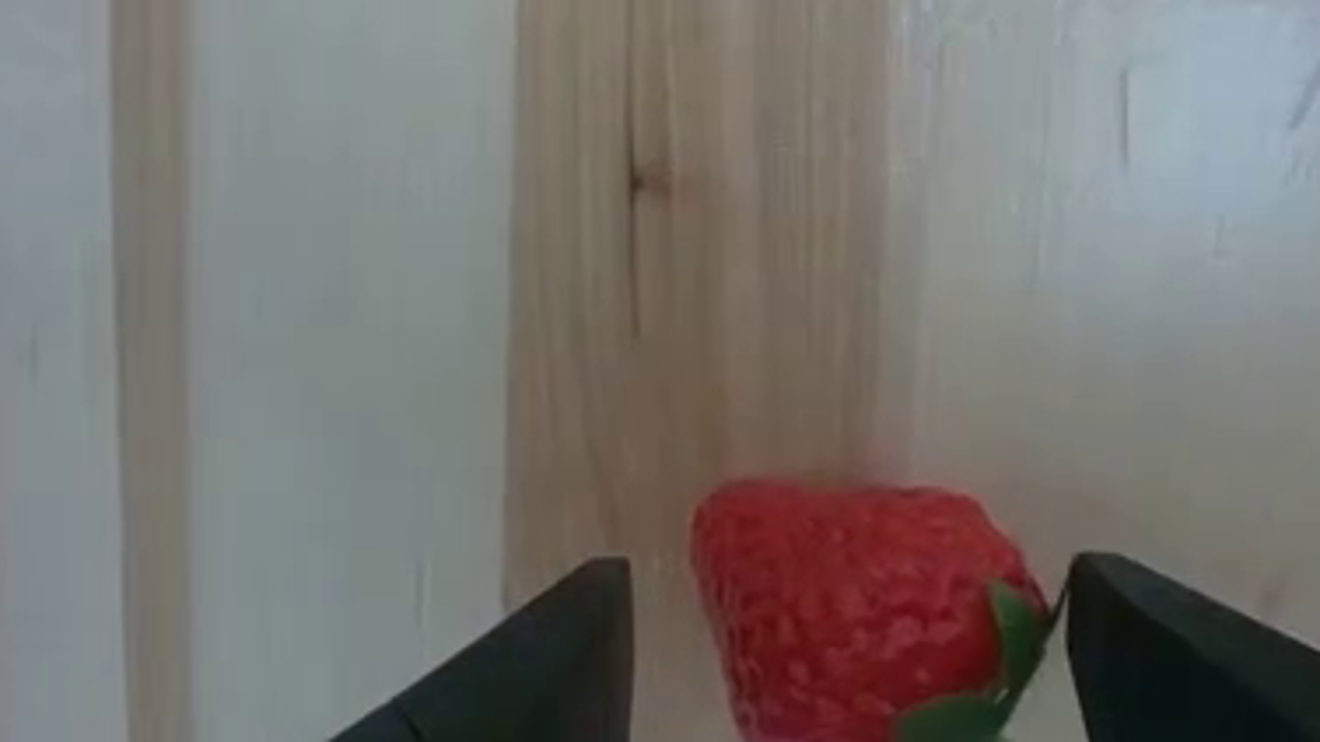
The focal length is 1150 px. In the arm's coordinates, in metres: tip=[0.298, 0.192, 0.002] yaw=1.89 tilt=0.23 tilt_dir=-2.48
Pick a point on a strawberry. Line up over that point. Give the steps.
Strawberry: at (845, 638)
Spot straight below the gripper: (858, 595)
Offset right in the image ≈ -0.001 m
Offset up in the image ≈ -0.002 m
Image right, in the arm's axes = (cos(yaw), sin(yaw)) = (cos(1.89), sin(1.89)) = (-0.314, 0.949)
Image up, in the arm's axes = (-sin(yaw), cos(yaw)) = (-0.949, -0.314)
Move = offset right × image right + offset up × image up = -0.001 × (-0.314, 0.949) + (-0.002) × (-0.949, -0.314) = (0.002, 0.000) m
Goal = tip + move = (0.298, 0.192) + (0.002, 0.000) = (0.300, 0.192) m
Distance to move = √(0.002² + 0.000²) = 0.002 m
Lined up before the move (within 0.02 m)? 0.002 < 0.02, so yes
